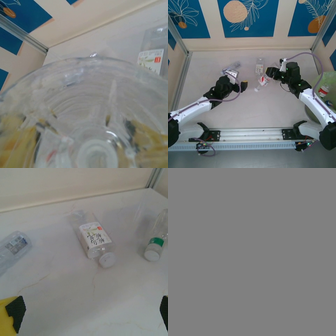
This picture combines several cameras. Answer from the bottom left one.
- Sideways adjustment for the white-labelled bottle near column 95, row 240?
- right by 1.3 centimetres
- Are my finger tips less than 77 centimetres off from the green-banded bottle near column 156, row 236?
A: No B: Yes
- B
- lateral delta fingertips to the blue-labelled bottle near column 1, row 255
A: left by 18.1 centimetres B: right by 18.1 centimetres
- A
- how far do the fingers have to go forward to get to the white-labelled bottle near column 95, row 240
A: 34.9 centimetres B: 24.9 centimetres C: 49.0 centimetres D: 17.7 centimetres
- B
